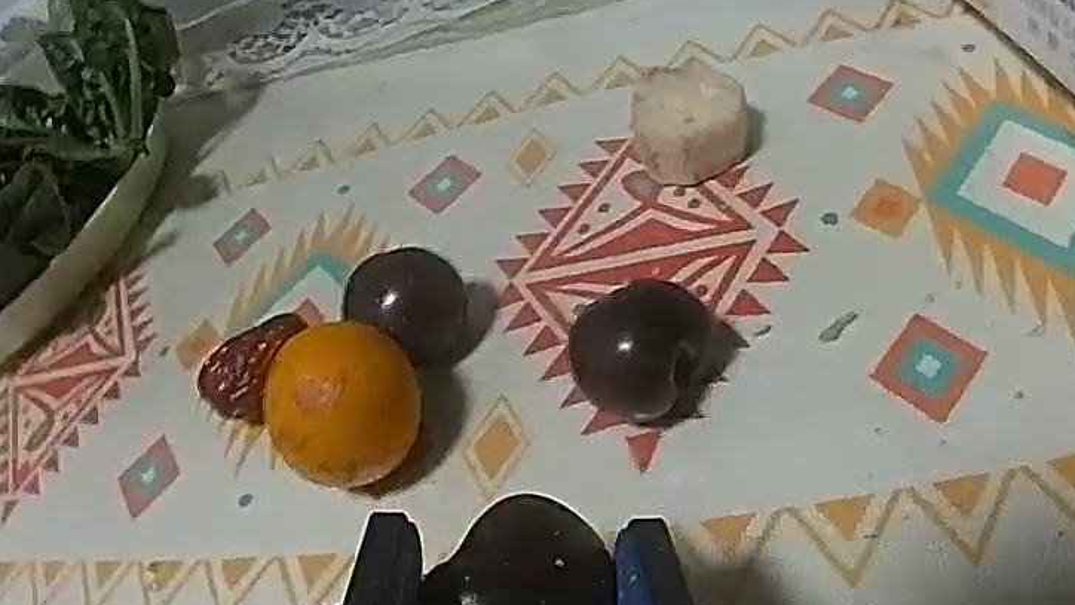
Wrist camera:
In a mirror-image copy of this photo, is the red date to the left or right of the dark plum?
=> Right
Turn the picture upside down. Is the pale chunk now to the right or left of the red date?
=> Left
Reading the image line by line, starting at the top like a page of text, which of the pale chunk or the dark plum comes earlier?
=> The pale chunk
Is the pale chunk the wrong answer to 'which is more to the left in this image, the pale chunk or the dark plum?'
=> Yes
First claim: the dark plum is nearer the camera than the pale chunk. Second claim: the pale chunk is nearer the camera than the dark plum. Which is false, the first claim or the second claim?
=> The second claim
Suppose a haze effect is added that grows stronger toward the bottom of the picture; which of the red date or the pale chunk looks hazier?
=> The red date
